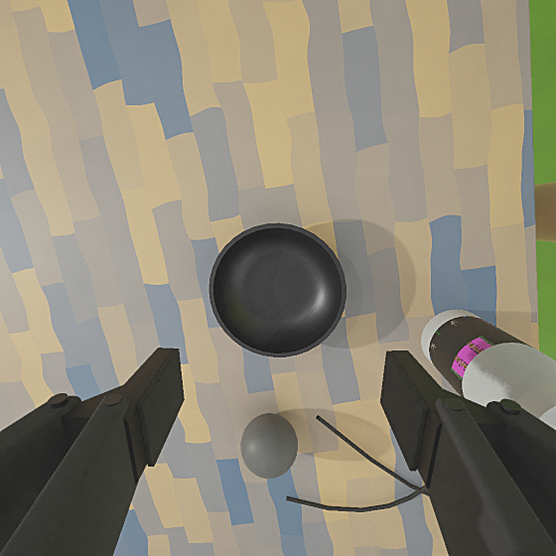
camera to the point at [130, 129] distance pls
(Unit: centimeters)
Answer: 21.3 cm
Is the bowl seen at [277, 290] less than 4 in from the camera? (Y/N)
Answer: N
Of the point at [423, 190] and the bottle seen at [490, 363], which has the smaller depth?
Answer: the bottle seen at [490, 363]
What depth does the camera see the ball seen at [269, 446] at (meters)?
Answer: 0.209 m
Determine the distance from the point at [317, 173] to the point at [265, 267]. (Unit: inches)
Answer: 2.9 in
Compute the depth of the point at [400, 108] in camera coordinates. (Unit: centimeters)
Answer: 19.8 cm
